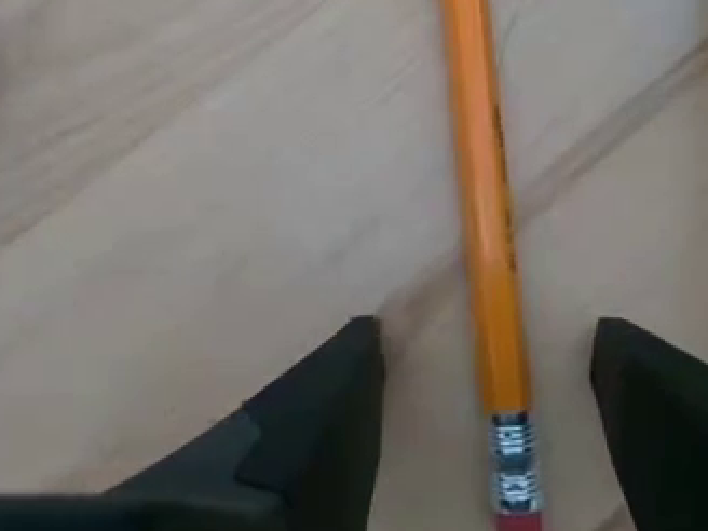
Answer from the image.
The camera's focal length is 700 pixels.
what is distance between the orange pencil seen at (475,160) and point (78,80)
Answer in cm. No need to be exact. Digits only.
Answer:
7
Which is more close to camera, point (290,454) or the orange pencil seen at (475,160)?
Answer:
point (290,454)
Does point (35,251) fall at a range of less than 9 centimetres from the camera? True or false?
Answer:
false
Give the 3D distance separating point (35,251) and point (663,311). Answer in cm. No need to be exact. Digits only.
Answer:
10
